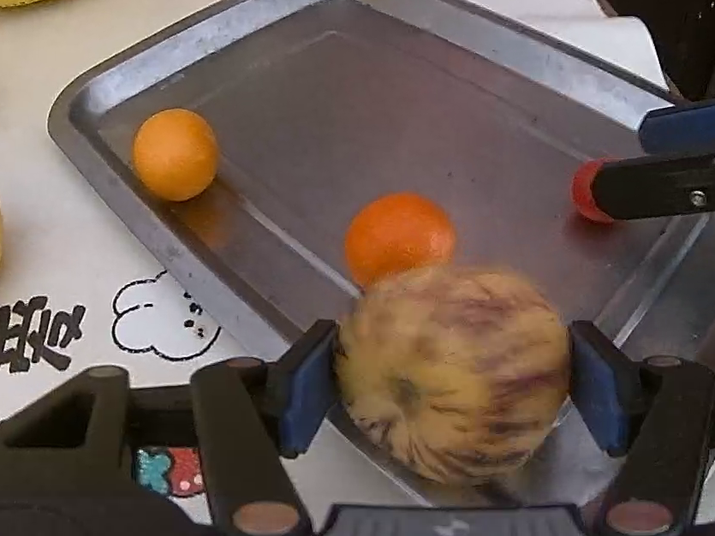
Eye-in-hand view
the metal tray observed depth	28 cm
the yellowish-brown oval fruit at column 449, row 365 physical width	5 cm
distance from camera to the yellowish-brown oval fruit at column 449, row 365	11 cm
